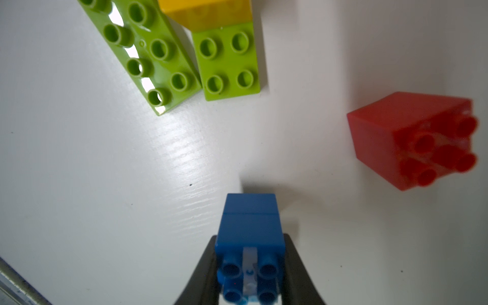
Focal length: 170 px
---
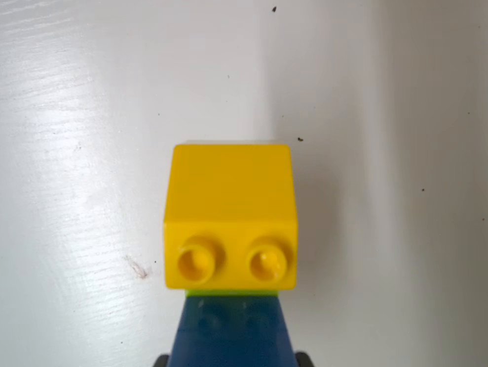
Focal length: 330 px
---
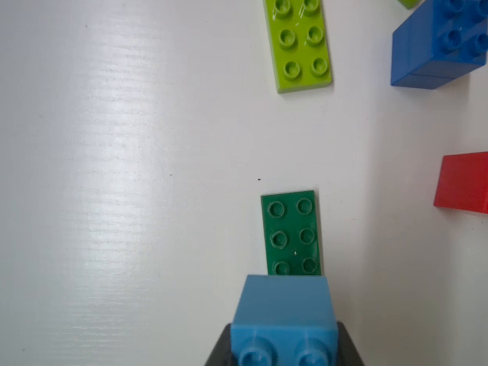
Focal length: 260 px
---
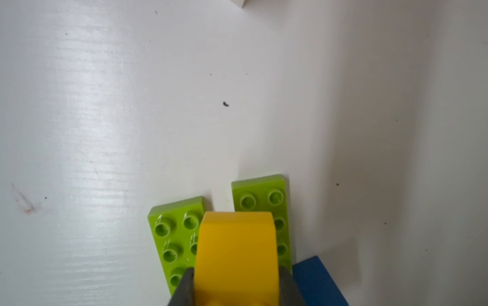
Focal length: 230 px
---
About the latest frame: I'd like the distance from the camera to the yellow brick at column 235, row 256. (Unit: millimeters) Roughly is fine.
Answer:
88 millimeters
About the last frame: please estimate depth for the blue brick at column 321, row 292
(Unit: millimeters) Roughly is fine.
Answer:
134 millimeters
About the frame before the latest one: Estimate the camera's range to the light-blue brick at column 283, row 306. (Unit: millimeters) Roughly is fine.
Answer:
83 millimeters
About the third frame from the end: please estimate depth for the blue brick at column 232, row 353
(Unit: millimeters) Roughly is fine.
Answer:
77 millimeters
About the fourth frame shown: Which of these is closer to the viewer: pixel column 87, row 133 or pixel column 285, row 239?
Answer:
Pixel column 87, row 133
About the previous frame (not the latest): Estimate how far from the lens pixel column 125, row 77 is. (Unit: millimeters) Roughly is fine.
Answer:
157 millimeters
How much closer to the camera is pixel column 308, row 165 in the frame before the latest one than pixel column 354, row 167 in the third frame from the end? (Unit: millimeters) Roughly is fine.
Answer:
47 millimeters
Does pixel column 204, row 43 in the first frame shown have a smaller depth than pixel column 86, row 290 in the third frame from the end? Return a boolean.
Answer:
True
